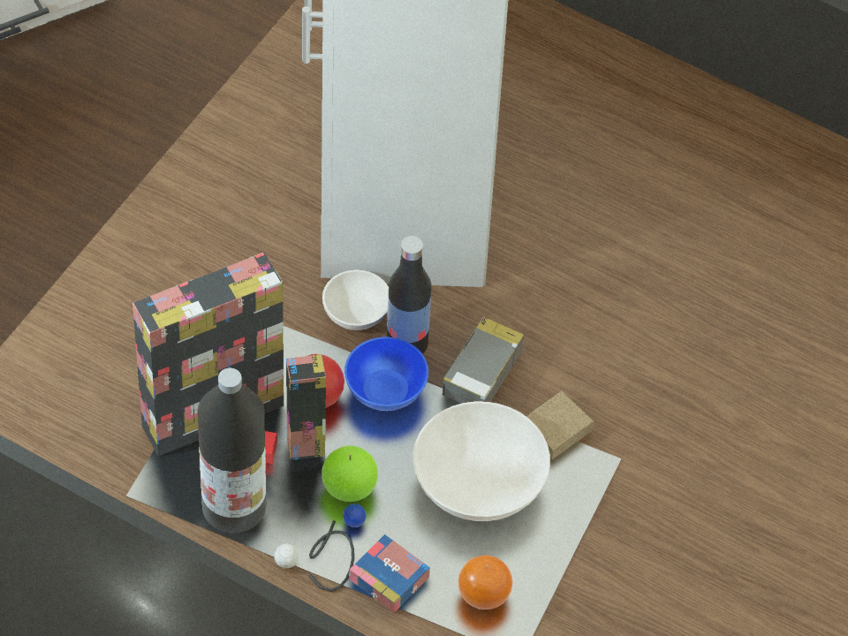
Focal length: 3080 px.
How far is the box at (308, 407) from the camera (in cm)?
426.5
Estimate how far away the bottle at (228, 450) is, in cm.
402.8
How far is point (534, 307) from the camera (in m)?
4.455
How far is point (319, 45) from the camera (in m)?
4.733
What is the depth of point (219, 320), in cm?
409.6
